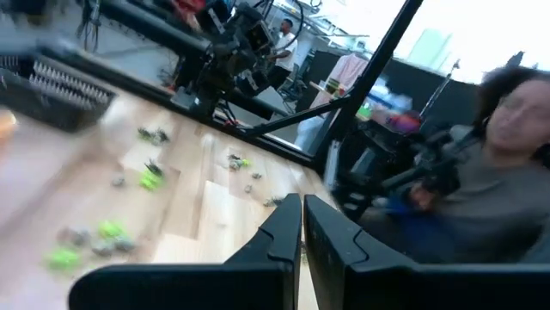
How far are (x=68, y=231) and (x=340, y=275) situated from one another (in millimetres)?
302

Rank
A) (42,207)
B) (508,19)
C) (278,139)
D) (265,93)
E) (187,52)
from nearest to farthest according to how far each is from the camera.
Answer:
(42,207)
(278,139)
(187,52)
(265,93)
(508,19)

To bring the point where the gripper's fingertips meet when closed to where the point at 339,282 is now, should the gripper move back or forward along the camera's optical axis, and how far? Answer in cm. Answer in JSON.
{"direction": "back", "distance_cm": 4.5}

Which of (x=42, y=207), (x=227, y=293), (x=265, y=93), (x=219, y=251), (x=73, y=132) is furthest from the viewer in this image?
(x=265, y=93)

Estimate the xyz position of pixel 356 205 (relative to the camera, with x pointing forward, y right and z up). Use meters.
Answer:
(0.895, 0.254, -0.154)

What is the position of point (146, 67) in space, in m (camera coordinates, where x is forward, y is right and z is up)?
(3.314, -1.567, 1.074)

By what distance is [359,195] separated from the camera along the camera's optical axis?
2.892 feet

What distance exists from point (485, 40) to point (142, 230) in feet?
13.739

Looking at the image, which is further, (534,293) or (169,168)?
(169,168)

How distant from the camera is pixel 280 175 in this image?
2.168 ft

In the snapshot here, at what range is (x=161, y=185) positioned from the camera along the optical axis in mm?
403

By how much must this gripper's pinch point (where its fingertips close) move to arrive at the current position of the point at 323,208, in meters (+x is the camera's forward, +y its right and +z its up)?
(-0.020, 0.005, 0.003)

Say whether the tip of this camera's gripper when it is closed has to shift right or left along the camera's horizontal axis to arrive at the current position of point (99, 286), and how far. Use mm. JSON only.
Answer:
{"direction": "left", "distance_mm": 33}

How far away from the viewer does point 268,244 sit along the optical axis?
0.066m

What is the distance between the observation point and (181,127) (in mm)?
625

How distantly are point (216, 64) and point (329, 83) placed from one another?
265.9cm

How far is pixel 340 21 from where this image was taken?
3925 millimetres

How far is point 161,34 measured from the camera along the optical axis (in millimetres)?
958

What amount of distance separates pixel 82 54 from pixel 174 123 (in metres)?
0.312

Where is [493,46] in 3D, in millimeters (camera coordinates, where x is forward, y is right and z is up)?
(3220, 2530, 1290)

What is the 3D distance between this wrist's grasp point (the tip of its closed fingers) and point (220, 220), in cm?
31.1

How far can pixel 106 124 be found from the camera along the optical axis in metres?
0.482

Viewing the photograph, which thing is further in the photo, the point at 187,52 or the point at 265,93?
the point at 265,93

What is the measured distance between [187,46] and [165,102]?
0.389m

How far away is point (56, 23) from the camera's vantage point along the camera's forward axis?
323.6cm

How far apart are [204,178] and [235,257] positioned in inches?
17.11

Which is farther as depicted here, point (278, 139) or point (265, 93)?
point (265, 93)
